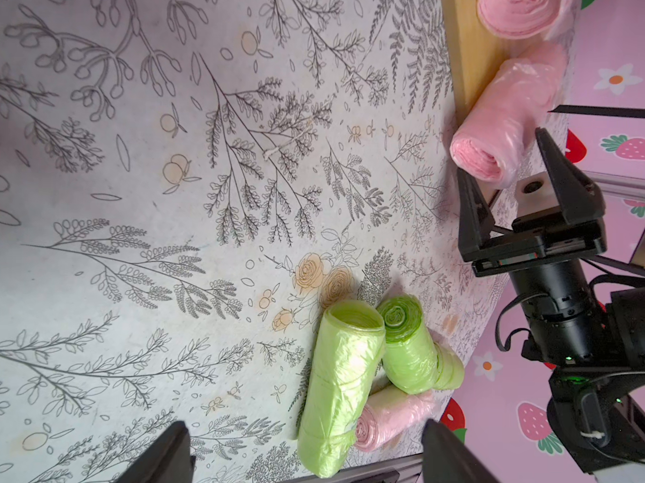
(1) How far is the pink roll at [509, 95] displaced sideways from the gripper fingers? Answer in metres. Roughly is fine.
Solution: 0.17 to the right
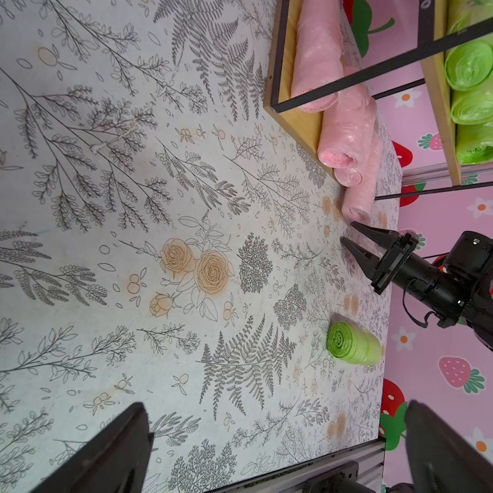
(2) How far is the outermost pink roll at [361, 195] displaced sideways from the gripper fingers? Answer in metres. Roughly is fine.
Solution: 0.13 to the right
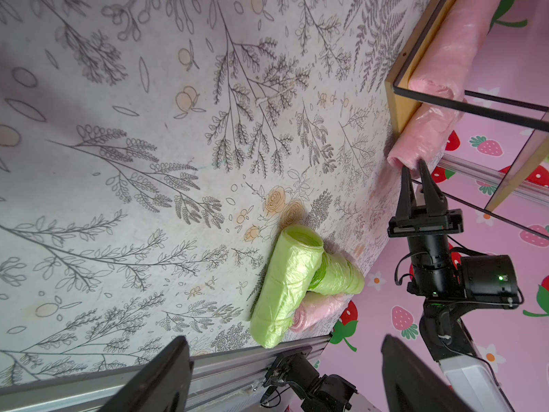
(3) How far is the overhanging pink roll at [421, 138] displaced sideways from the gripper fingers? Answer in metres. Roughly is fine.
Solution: 0.20 to the right
